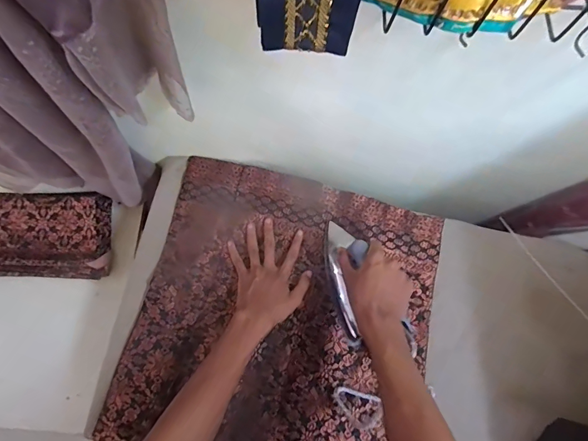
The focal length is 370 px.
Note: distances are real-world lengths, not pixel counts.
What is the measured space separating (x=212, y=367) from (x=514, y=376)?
0.494 metres

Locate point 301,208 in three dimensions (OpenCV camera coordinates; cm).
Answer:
(1.2, -2.2, 69.1)

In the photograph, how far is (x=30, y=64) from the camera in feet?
1.155

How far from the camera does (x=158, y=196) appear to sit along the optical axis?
673mm

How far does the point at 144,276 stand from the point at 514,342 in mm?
627

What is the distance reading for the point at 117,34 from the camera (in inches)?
15.02

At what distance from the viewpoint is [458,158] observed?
625 millimetres

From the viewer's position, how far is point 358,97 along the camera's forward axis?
2.029 feet

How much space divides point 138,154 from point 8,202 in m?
0.328

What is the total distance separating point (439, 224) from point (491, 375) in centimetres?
25.8

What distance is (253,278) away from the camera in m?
0.603

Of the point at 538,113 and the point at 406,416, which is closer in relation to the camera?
the point at 406,416

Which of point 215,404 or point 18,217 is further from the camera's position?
point 18,217

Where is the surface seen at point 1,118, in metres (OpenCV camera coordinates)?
(-0.405, -0.141, 0.484)

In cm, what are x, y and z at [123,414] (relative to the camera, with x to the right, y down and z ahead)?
(-25.7, 29.0, 53.9)

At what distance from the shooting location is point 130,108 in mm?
440

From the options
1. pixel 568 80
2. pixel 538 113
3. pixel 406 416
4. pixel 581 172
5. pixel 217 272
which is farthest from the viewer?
pixel 581 172

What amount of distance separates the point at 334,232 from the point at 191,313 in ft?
0.936

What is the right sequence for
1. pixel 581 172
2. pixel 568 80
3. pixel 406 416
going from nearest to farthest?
pixel 406 416
pixel 568 80
pixel 581 172

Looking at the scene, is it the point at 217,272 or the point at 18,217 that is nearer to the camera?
the point at 217,272

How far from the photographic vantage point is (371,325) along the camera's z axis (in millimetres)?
497

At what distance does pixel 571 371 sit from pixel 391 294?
374 mm

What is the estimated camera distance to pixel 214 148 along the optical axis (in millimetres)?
705
